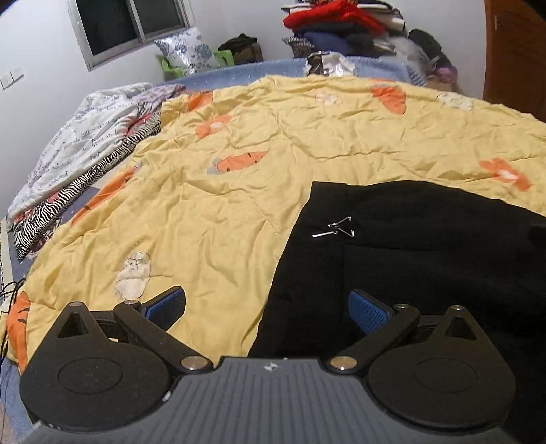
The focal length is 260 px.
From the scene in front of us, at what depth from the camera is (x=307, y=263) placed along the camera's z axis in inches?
8.64

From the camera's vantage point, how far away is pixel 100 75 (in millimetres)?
1358

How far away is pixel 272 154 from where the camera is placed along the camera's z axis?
1.234 feet

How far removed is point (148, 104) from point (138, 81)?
4.108 feet

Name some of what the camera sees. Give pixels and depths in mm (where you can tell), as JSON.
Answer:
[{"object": "wooden door", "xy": [515, 51]}, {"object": "small metal clip", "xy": [336, 229], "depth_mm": 238}, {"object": "yellow flowered quilt", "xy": [222, 178], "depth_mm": 353}]

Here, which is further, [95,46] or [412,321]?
[95,46]

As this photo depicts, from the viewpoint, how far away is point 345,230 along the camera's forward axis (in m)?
0.24

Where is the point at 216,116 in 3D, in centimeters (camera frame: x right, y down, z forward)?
(-12.5, -26.5, 54.5)

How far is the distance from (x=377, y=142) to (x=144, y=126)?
0.74 m

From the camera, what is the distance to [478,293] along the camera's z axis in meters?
0.15

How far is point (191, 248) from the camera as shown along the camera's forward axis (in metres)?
0.27

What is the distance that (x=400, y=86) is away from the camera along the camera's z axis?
1.724 feet

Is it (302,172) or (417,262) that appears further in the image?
(302,172)

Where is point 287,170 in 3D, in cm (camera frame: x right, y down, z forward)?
(2.4, -8.0, 33.9)

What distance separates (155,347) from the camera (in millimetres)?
64

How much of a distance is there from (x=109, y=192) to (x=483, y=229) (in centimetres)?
58.5

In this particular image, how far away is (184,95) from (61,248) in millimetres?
611

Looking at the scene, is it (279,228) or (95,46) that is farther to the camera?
(95,46)
